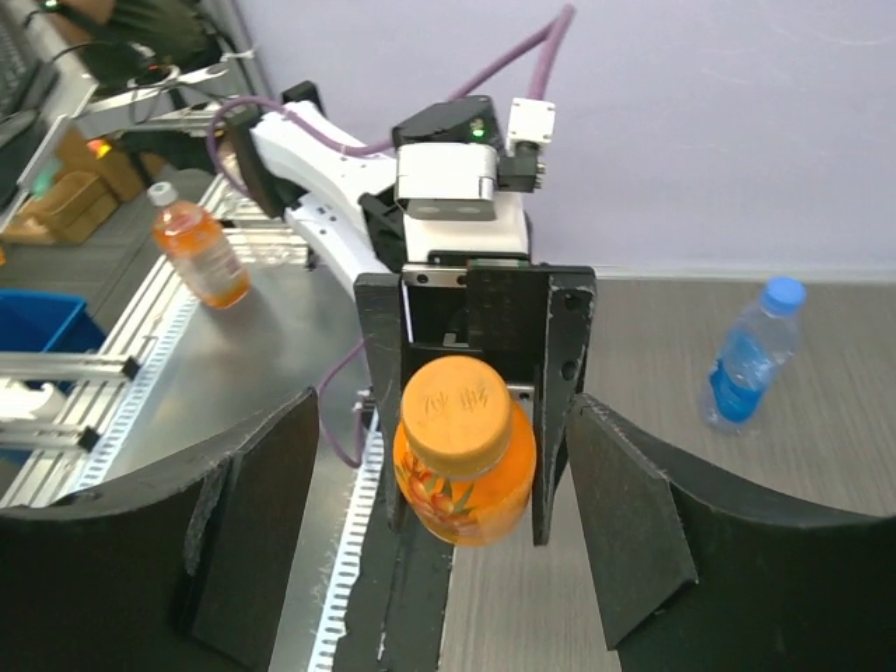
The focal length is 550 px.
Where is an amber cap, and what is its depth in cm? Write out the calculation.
Location: (455, 399)
Opposite edges: (456, 356), (456, 476)
Span in pixels = 476 - 356 = 120 px
Real span ≈ 4.3 cm
Distance from the camera = focal length × real span / span in pixels = 550 × 4.3 / 120 = 19.7 cm
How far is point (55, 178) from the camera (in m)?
2.407
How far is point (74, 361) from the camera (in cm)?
80.4
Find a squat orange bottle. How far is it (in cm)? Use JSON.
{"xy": [465, 440], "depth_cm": 18.3}
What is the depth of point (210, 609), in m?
0.083
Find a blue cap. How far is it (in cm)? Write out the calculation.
Location: (781, 300)
Opposite edges: (774, 314), (792, 279)
Span in pixels = √((792 - 774)² + (314 - 279)²) = 39 px
Real span ≈ 3.4 cm
Distance from the camera = focal length × real span / span in pixels = 550 × 3.4 / 39 = 47.9 cm
